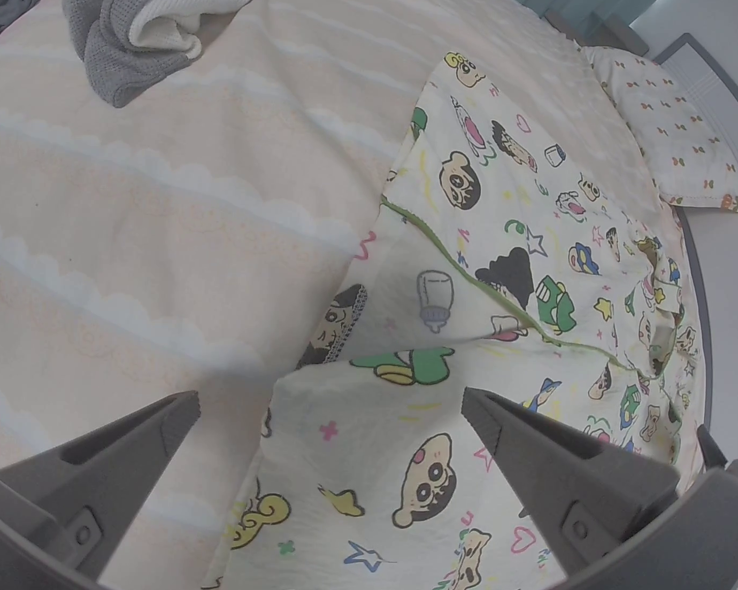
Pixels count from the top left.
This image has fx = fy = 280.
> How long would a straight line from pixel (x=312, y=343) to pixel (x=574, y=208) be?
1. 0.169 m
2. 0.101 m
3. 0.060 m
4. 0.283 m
4
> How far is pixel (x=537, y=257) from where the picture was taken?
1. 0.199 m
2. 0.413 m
1
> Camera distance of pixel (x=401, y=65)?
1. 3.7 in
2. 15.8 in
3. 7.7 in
3
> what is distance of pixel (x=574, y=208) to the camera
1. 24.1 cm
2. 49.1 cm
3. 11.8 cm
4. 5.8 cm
1
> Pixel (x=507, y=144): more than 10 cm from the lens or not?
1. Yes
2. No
1
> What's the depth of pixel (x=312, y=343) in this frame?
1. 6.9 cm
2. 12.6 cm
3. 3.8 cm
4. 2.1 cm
2
